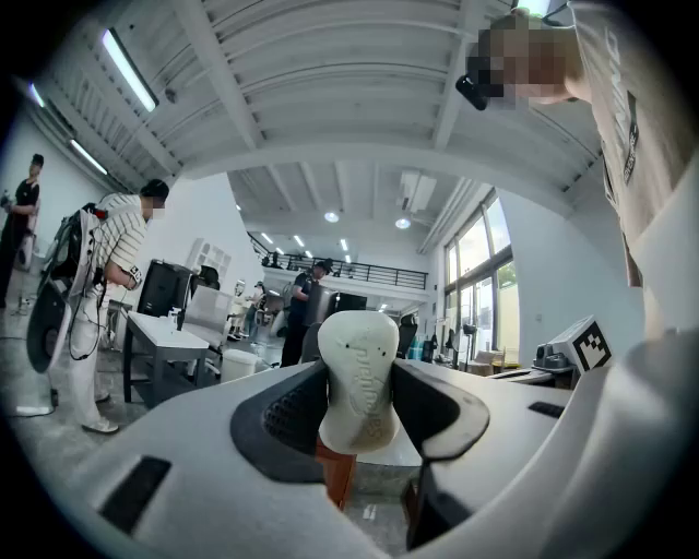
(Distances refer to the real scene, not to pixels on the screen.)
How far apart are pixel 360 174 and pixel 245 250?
15.362ft

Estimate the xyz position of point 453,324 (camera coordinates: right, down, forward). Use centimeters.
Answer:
(302.6, 139.1, 452.5)

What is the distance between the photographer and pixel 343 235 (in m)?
7.355

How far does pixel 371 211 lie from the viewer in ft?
23.131

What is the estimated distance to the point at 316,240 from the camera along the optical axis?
794.3 cm

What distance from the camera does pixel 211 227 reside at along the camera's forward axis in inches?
114.99

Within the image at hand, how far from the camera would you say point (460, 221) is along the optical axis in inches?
180.44

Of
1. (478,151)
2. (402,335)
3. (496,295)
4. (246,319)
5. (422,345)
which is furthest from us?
(422,345)

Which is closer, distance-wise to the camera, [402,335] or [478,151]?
[478,151]

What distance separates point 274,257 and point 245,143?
679.1 cm

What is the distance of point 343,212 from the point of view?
7471 mm

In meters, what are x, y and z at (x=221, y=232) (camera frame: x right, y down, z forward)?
(-3.222, -1.148, 3.267)

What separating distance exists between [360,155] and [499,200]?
3.191 meters

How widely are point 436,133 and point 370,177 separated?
497.8 centimetres

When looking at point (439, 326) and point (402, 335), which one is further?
point (439, 326)

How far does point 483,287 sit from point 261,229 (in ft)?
31.104

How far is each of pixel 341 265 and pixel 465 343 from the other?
5451 millimetres

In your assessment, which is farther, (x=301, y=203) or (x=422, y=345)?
(x=301, y=203)

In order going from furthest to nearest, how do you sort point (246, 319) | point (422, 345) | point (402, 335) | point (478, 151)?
point (422, 345), point (246, 319), point (402, 335), point (478, 151)

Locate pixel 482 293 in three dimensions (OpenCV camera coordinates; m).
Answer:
(3.142, 0.339, 3.485)

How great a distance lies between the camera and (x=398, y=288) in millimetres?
6603

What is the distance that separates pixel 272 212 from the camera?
7855mm

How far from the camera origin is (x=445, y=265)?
5.763 metres
